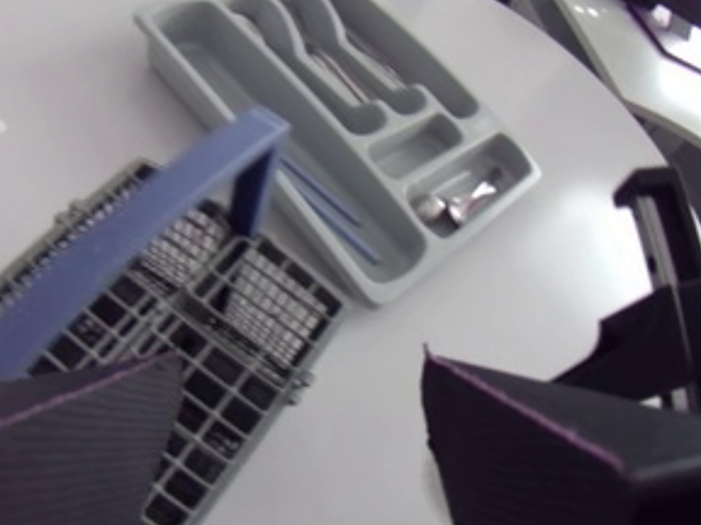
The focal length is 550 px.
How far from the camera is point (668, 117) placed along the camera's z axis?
885 millimetres

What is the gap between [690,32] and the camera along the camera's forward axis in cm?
119.1

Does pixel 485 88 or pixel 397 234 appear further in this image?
pixel 485 88

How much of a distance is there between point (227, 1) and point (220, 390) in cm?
43.8

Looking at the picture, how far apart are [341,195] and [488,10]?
554 mm

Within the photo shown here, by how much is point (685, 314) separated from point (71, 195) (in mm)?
416

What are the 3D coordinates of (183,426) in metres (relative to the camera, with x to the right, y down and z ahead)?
(-0.075, 0.076, 0.236)

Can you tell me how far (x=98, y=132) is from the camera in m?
0.44

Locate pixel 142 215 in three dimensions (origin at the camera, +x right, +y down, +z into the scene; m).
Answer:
(-0.065, -0.014, 0.164)

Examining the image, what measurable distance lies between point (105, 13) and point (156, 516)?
1.756 ft

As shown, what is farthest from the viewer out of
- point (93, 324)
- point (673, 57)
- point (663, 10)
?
point (663, 10)

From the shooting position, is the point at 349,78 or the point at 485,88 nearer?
the point at 349,78

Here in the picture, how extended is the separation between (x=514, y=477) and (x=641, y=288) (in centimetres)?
60.1

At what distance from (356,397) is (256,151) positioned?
9.47 inches

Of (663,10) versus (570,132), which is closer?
(570,132)

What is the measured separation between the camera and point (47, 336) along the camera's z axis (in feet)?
0.44

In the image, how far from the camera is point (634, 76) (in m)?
0.93

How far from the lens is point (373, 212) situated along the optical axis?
0.48 m

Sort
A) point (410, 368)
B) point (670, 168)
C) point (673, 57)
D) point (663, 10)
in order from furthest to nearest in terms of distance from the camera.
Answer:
point (663, 10), point (673, 57), point (410, 368), point (670, 168)

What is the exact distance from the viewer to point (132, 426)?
0.282ft

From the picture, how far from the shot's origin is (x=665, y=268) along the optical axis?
0.541 feet

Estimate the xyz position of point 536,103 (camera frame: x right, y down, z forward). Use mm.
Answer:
(260, -217, 712)

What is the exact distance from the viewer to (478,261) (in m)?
0.51
